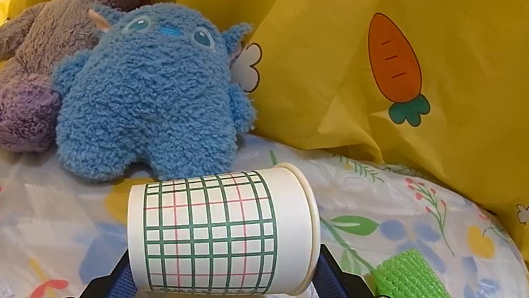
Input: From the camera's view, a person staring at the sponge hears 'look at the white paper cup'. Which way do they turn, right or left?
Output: left
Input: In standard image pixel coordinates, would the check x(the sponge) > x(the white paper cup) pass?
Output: yes
